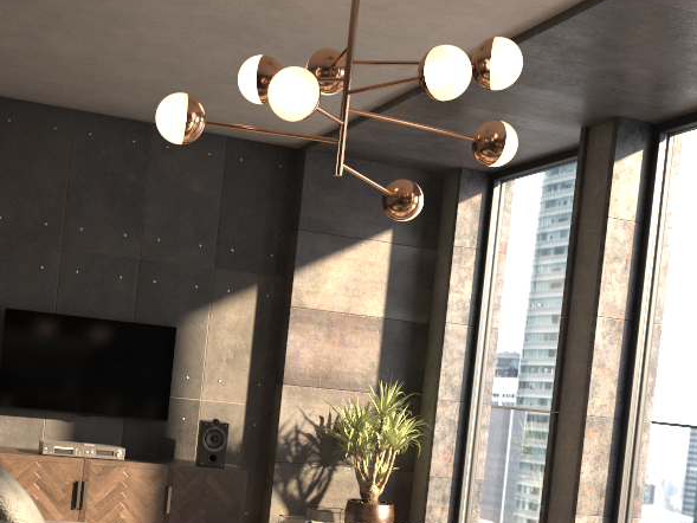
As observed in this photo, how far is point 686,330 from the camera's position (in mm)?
6149

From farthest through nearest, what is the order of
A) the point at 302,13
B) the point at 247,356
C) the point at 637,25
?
the point at 247,356
the point at 302,13
the point at 637,25

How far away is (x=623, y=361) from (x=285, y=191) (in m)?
3.06

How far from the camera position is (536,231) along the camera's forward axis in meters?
7.78

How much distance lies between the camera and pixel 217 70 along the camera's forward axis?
21.3ft

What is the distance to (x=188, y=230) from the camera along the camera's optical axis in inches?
315

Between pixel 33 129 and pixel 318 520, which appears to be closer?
pixel 318 520

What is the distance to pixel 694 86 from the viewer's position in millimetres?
5919

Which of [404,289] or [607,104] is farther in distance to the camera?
[404,289]

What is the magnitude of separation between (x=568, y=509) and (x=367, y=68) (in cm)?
291

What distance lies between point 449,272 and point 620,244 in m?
1.95

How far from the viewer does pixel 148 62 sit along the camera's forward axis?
643 cm

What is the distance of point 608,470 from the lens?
6411 millimetres

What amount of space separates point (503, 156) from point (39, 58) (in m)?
3.36

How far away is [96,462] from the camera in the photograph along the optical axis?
7.07 meters

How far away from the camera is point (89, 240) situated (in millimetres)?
7698

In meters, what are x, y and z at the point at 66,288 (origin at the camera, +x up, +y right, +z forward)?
(-0.19, -2.07, 7.61)

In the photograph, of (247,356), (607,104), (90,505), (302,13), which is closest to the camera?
(302,13)

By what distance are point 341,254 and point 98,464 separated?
2.51m

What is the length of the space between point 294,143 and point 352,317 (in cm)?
141

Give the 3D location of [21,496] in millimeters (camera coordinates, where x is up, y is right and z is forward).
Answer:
(-921, -1292, 3980)

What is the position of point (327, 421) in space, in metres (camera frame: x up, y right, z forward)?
(-1.25, -0.16, 8.11)

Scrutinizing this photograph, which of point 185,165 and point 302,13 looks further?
point 185,165
